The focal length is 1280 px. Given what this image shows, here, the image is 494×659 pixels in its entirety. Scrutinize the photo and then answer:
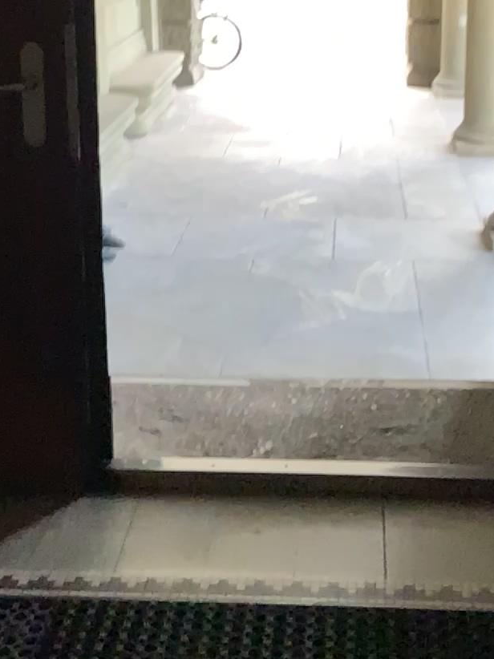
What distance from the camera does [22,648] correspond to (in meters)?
2.66

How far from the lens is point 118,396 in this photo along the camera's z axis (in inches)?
150

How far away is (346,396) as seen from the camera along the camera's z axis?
12.4ft

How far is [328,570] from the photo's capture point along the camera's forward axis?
2.91 metres

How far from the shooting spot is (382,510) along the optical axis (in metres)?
3.20

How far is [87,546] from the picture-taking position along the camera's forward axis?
3.04m

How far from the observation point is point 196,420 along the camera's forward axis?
3.62m

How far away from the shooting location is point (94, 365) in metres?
3.26
